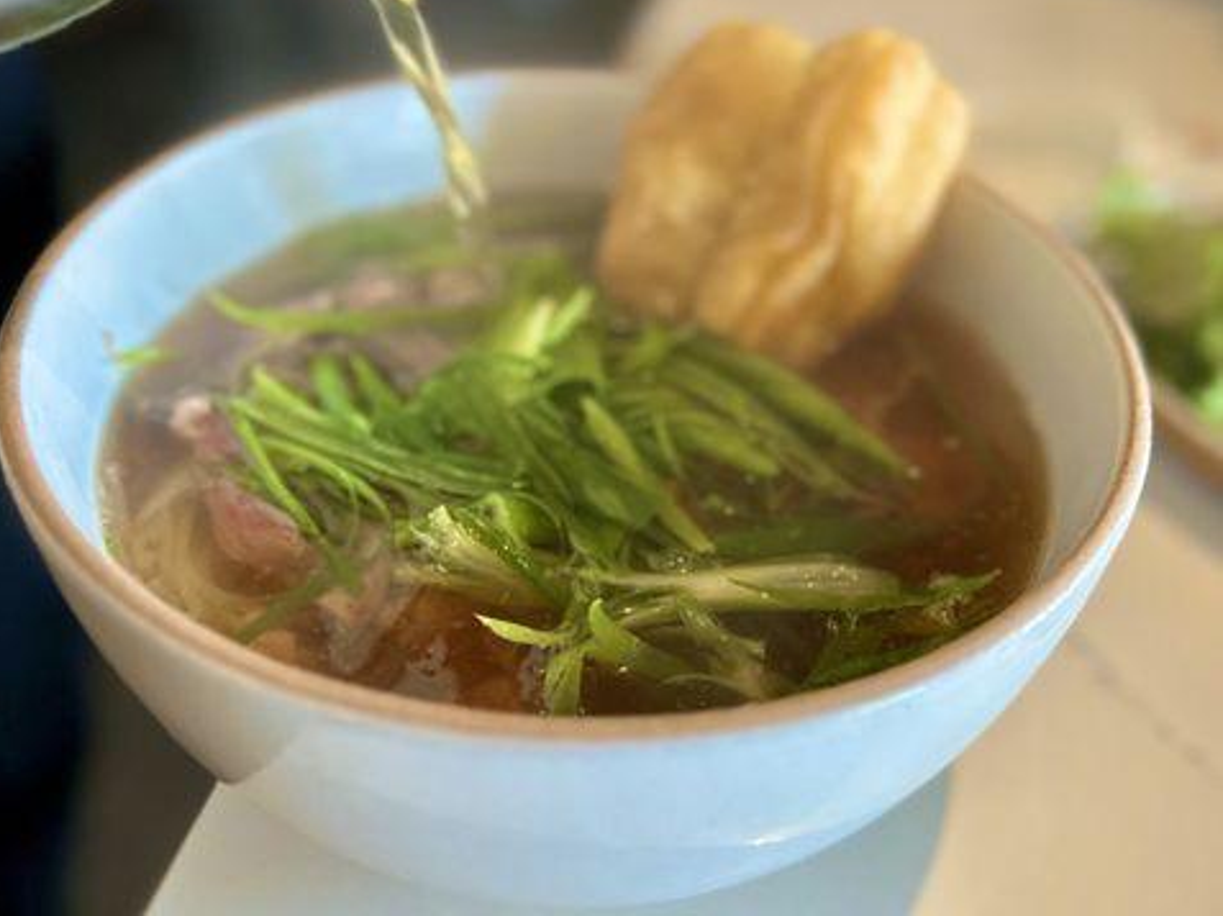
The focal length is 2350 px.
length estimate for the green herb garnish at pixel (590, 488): 14 cm
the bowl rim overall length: 16 cm
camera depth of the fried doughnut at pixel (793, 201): 48 cm
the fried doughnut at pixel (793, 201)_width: 6 cm
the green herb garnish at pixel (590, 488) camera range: 42 cm
